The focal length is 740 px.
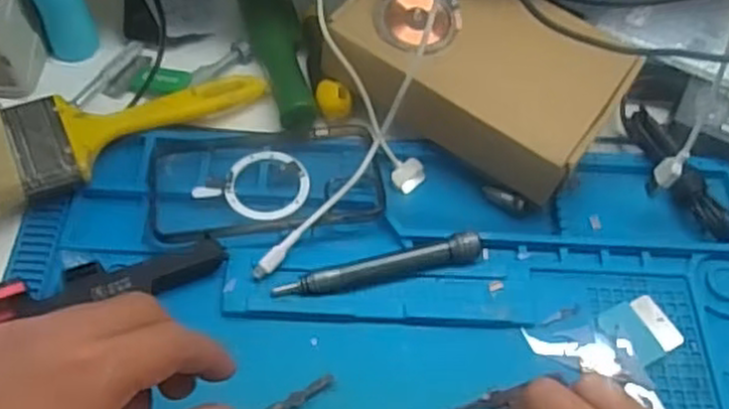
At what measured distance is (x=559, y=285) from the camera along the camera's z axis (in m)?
0.470

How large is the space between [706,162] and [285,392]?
0.335 m

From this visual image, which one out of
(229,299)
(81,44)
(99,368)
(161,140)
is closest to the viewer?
(99,368)

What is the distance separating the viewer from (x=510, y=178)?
52.2 cm

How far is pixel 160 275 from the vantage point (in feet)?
1.452

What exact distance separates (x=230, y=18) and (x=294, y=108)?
131mm

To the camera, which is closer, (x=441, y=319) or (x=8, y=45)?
(x=441, y=319)

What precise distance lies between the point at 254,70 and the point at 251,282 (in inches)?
7.47

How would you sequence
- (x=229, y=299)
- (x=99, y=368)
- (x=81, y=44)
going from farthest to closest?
1. (x=81, y=44)
2. (x=229, y=299)
3. (x=99, y=368)

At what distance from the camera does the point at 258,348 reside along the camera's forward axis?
0.433 m

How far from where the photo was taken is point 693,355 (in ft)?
1.471

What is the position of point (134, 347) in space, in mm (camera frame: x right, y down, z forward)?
(-92, 58, 297)

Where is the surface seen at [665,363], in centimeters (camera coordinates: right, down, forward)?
(18.2, 9.6, 44.5)

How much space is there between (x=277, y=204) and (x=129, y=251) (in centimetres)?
9.8

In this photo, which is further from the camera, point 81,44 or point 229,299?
point 81,44

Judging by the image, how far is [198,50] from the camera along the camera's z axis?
1.882ft

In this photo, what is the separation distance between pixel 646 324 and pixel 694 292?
0.044m

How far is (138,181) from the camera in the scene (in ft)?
1.595

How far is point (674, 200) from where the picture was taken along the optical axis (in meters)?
0.501

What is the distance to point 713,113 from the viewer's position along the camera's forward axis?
0.518 metres

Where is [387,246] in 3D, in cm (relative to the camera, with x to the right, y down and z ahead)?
(1.5, 2.7, 48.0)

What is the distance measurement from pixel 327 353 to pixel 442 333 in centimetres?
7.2
